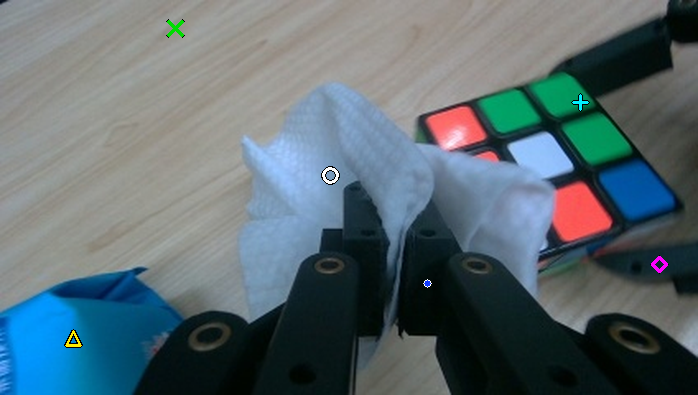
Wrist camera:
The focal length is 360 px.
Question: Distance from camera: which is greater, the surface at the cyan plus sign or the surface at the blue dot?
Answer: the surface at the cyan plus sign

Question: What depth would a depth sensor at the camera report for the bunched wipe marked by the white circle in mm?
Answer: 110mm

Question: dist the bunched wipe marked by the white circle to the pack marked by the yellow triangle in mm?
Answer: 80mm

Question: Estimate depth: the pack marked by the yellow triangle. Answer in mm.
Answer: 90mm

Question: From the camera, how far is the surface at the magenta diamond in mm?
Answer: 103mm

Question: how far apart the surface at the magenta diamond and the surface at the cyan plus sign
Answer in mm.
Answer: 53mm

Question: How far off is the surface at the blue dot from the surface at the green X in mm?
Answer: 251mm

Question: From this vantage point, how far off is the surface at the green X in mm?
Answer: 240mm

